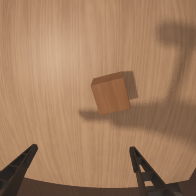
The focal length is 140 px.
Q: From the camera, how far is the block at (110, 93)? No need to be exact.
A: It's roughly 16 centimetres from the lens.
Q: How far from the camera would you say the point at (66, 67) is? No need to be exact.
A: 19 centimetres, roughly.
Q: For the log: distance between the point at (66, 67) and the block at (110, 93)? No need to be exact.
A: Approximately 8 centimetres.
